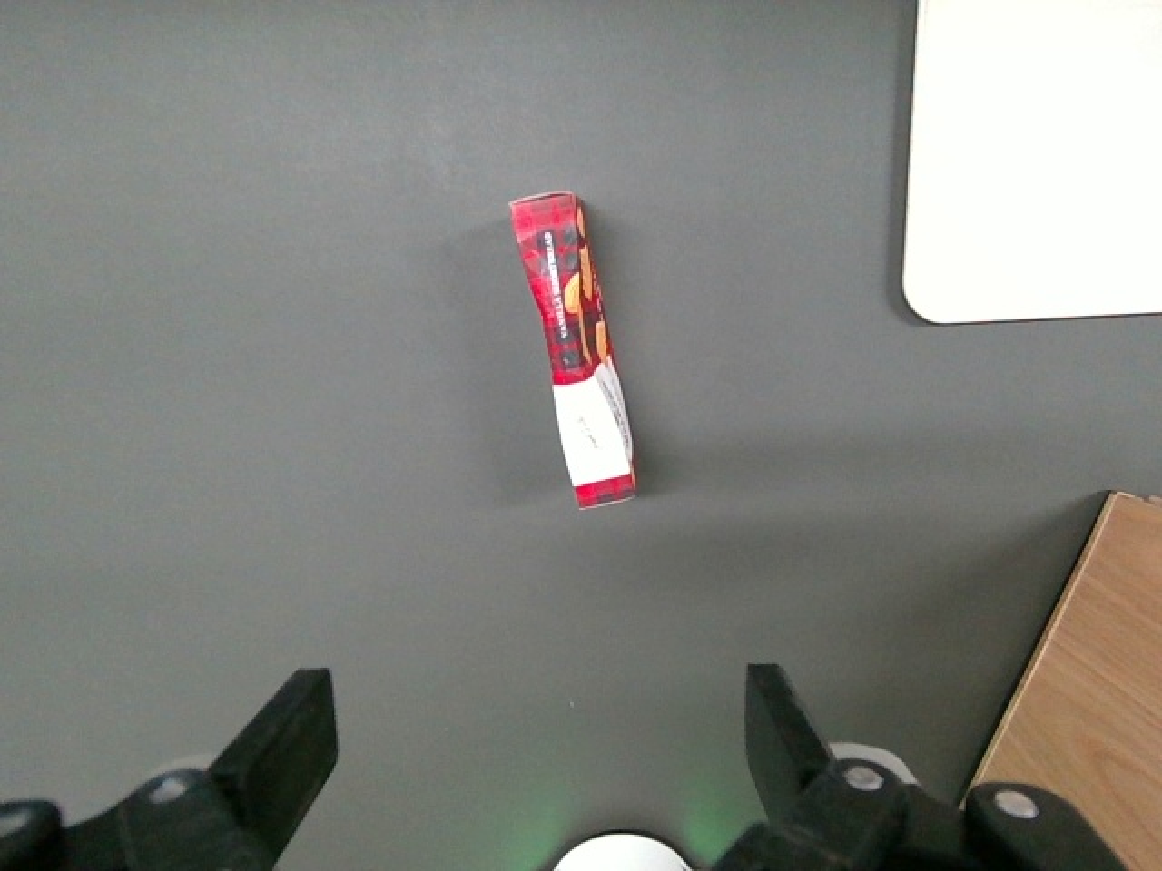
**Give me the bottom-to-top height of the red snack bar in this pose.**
4.1 inches.

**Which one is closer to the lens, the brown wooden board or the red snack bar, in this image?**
The red snack bar.

